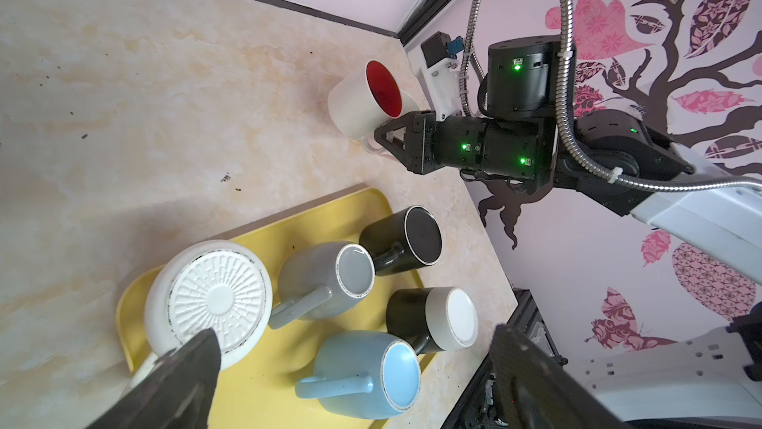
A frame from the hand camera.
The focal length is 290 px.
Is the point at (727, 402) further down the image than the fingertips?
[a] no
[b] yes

b

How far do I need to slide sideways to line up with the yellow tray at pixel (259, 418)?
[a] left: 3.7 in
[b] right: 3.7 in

a

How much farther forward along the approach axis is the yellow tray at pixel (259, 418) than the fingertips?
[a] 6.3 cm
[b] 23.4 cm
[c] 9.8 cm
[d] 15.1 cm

c

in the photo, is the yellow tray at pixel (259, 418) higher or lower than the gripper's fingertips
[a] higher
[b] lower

b

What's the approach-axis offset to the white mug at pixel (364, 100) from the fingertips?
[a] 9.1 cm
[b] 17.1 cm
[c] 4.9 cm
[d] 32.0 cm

d

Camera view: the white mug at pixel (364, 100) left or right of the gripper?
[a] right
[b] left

a

